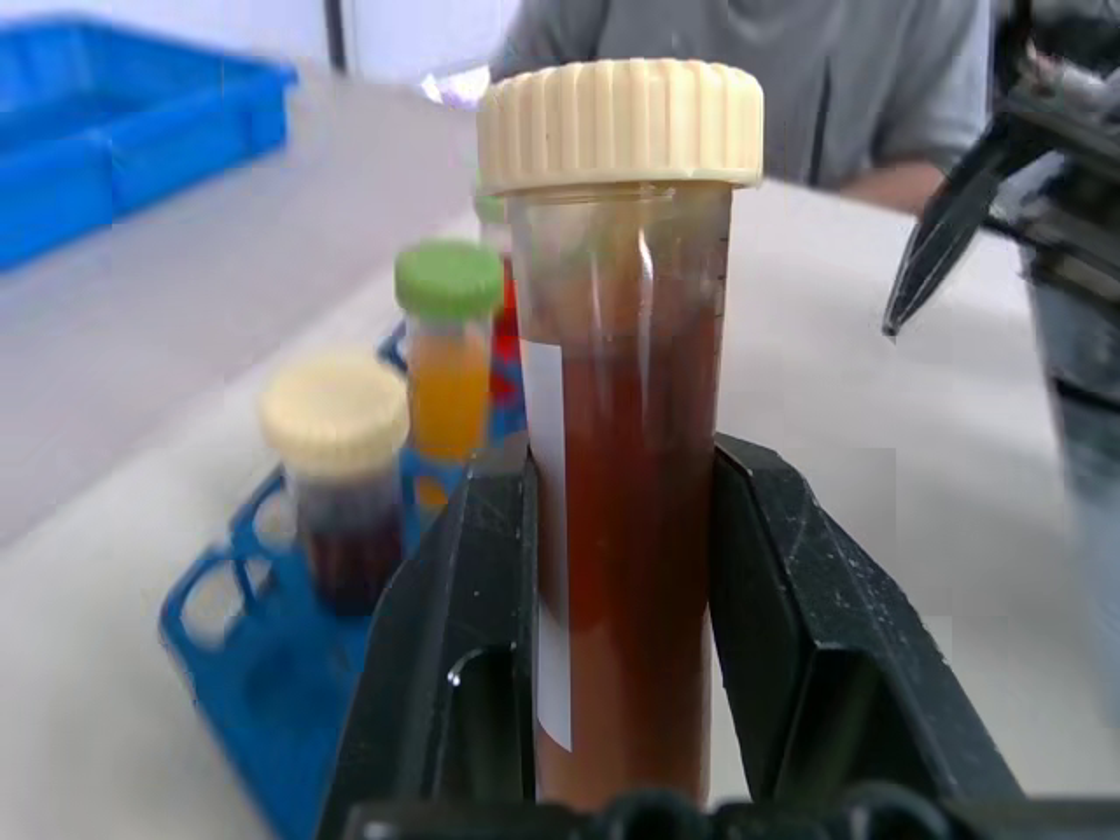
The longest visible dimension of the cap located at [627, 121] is 0.032 m.
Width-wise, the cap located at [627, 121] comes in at 0.012 m.
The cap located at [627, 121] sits 0.069 m from the camera.
